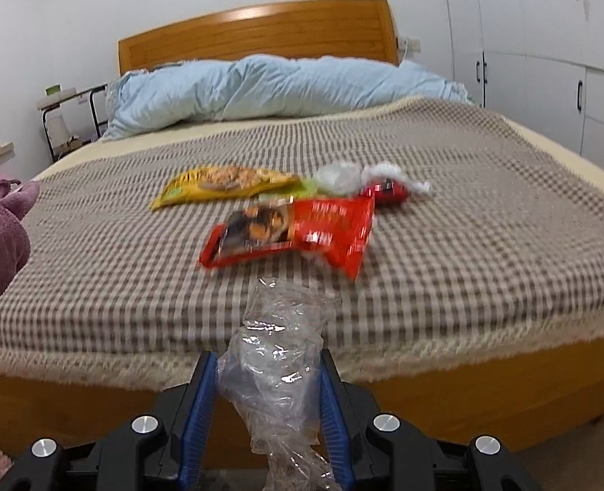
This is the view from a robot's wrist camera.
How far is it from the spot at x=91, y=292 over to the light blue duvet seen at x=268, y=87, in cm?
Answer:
Approximately 93.1cm.
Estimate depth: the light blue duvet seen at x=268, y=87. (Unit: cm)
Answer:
Approximately 103.5cm.
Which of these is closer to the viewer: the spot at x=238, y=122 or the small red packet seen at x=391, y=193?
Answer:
The small red packet seen at x=391, y=193.
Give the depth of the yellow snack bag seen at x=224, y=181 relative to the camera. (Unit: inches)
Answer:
Approximately 18.7in.
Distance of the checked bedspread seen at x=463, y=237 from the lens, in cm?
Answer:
Approximately 34.3cm.
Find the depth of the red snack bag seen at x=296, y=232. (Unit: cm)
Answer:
Approximately 29.3cm.
